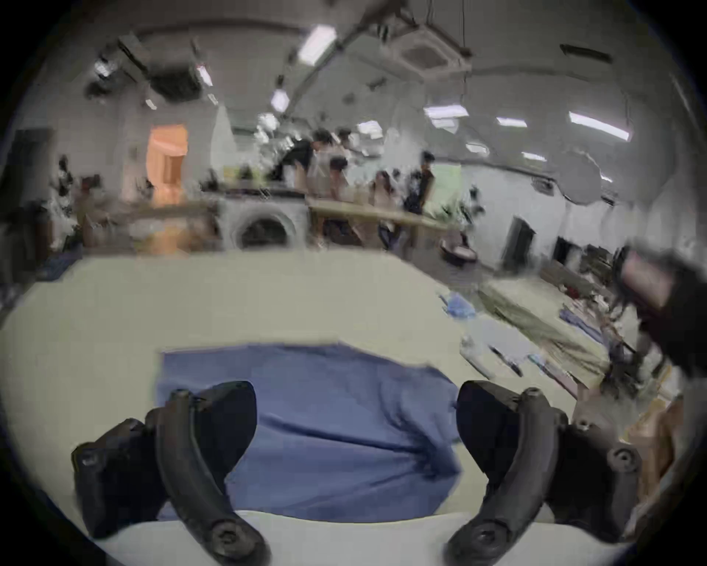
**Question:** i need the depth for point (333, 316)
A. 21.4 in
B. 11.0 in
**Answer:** A.

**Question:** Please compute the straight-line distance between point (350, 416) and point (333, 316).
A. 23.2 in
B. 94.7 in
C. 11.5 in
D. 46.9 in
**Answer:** C.

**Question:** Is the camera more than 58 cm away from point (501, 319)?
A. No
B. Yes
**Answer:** B.

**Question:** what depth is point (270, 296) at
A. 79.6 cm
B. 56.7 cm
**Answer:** B.

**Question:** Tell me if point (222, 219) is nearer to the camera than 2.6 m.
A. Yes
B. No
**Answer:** A.

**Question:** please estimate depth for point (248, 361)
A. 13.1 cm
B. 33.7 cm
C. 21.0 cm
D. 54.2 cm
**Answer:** B.

